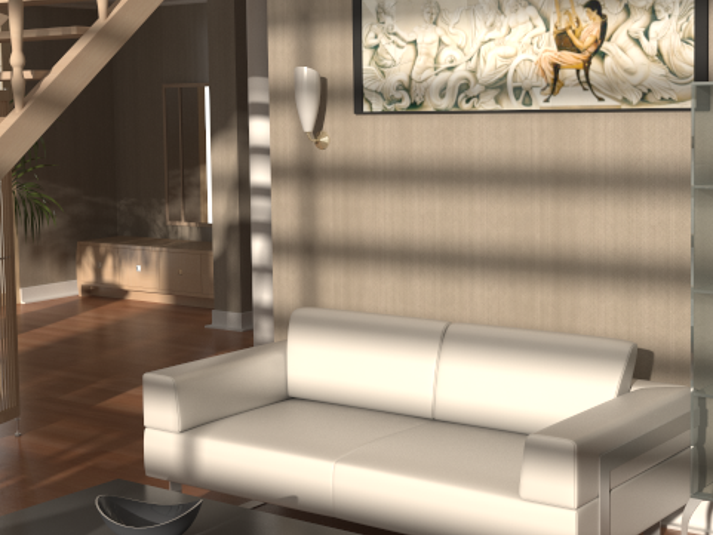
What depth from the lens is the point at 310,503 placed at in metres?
4.43

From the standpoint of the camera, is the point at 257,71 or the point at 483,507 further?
the point at 257,71

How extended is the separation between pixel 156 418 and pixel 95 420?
1842mm

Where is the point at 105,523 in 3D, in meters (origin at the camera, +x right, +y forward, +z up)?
(-0.72, 3.80, -0.73)

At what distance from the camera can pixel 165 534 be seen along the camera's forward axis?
12.3ft

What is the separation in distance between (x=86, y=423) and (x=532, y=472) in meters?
3.20

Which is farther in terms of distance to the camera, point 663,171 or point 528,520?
point 663,171

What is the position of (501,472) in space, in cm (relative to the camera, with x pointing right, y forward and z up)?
(45, 416, -64)

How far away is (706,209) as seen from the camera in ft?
13.5

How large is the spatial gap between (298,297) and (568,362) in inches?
63.8

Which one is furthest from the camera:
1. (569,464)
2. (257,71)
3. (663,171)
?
(257,71)

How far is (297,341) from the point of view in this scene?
522 centimetres

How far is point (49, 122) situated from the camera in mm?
4793

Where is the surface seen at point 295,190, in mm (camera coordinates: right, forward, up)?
(-267, 5754, 339)

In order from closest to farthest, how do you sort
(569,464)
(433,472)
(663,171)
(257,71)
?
(569,464)
(433,472)
(663,171)
(257,71)

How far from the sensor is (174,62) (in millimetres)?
10658

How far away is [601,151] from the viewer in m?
4.87

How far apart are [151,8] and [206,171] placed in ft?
17.7

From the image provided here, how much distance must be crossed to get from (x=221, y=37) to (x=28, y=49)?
223 cm

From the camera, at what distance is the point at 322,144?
18.4 feet

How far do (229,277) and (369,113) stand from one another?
3844 mm

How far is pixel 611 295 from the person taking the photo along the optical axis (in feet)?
16.1

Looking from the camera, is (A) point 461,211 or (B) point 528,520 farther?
(A) point 461,211
